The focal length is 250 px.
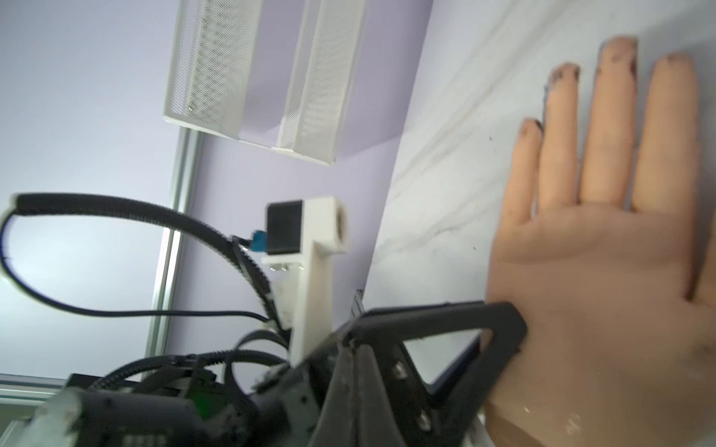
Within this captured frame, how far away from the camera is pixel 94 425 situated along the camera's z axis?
0.088 m

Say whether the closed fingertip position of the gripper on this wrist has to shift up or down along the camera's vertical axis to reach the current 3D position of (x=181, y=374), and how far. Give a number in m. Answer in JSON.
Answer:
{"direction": "down", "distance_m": 0.055}

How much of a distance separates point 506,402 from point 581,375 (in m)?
0.034

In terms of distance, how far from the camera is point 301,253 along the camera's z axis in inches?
5.55

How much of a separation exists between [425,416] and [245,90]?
51.5cm

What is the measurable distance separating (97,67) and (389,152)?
549 millimetres

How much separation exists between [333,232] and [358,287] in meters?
0.480

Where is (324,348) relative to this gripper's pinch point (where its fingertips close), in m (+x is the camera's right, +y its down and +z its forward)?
(-0.013, 0.002, 0.014)

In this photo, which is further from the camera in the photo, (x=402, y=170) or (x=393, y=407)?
(x=402, y=170)

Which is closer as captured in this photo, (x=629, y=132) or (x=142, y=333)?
(x=629, y=132)

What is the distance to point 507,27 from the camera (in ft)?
0.824

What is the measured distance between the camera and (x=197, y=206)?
1.652 ft

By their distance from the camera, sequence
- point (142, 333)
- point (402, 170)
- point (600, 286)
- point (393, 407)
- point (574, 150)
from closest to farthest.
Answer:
point (393, 407)
point (600, 286)
point (574, 150)
point (402, 170)
point (142, 333)

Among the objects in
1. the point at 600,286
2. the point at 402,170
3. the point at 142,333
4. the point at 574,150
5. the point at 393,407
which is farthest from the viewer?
the point at 142,333

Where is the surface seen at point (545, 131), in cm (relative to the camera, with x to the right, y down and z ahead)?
(10.5, -4.5, 13.8)

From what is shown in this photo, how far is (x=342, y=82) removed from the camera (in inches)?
15.53

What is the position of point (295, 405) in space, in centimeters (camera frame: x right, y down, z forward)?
(-2.3, 6.7, 9.6)

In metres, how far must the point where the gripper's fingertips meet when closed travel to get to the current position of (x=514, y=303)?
0.085

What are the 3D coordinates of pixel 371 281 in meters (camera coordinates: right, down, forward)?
(0.036, 0.116, 0.495)

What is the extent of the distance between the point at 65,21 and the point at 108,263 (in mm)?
392

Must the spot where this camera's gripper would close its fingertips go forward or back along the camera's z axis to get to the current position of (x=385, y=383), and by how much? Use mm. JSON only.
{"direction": "back", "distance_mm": 21}

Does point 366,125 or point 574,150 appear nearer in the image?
point 574,150

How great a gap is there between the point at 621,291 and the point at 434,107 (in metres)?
0.340

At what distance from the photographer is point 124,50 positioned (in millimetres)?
438

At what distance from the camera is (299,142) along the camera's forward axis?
363mm

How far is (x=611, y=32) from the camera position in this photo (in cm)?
15.4

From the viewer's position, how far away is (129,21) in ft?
1.419
